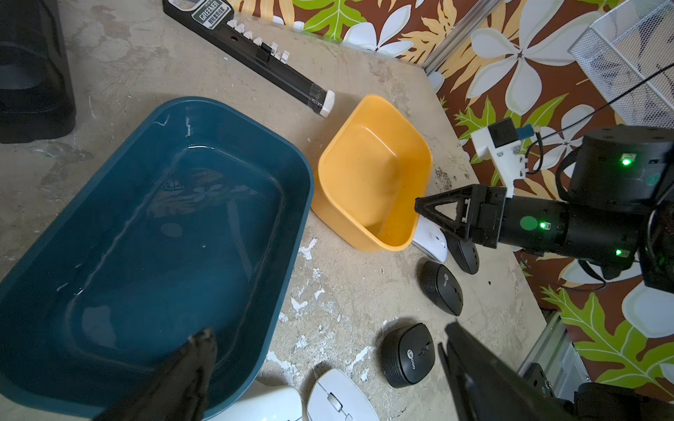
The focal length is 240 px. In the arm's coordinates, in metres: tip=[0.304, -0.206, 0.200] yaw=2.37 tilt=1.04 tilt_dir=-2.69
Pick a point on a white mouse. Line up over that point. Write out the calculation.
White mouse: pixel (338, 402)
Going straight down, the gripper lands at: (253, 338)
Error right in the image ~ 0.098 m
Error up in the image ~ -0.055 m
Image right, in the arm's axes = (cos(yaw), sin(yaw)) = (cos(2.37), sin(2.37)) = (-0.717, 0.697)
Image up, in the arm's axes = (-sin(yaw), cos(yaw)) = (-0.697, -0.717)
Move = error right * image right + error up * image up = 0.098 * (-0.717, 0.697) + (-0.055) * (-0.697, -0.717) = (-0.032, 0.108) m
Target = tip + move = (0.304, -0.206) + (-0.032, 0.108) = (0.272, -0.098) m
Length of the move = sqrt((-0.032)**2 + 0.108**2) = 0.113 m
Already lined up (within 0.02 m)? 0.113 >= 0.02, so no
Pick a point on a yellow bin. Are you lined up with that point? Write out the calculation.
Yellow bin: pixel (375, 164)
Going straight down, the gripper lands at: (253, 338)
Error right in the image ~ 0.188 m
Error up in the image ~ 0.266 m
Image right, in the arm's axes = (cos(yaw), sin(yaw)) = (cos(2.37), sin(2.37)) = (-0.717, 0.697)
Image up, in the arm's axes = (-sin(yaw), cos(yaw)) = (-0.697, -0.717)
Move = error right * image right + error up * image up = 0.188 * (-0.717, 0.697) + 0.266 * (-0.697, -0.717) = (-0.320, -0.060) m
Target = tip + move = (0.304, -0.206) + (-0.320, -0.060) = (-0.016, -0.266) m
Length of the move = sqrt((-0.320)**2 + (-0.060)**2) = 0.326 m
Lined up (within 0.02 m)? 0.326 >= 0.02, so no
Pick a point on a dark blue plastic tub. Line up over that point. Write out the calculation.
Dark blue plastic tub: pixel (167, 253)
Going straight down, the gripper lands at: (253, 338)
Error right in the image ~ -0.085 m
Error up in the image ~ 0.070 m
Image right, in the arm's axes = (cos(yaw), sin(yaw)) = (cos(2.37), sin(2.37)) = (-0.717, 0.697)
Image up, in the arm's axes = (-sin(yaw), cos(yaw)) = (-0.697, -0.717)
Move = error right * image right + error up * image up = -0.085 * (-0.717, 0.697) + 0.070 * (-0.697, -0.717) = (0.012, -0.109) m
Target = tip + move = (0.304, -0.206) + (0.012, -0.109) = (0.316, -0.315) m
Length of the move = sqrt(0.012**2 + (-0.109)**2) = 0.110 m
Already lined up (within 0.02 m)? 0.110 >= 0.02, so no
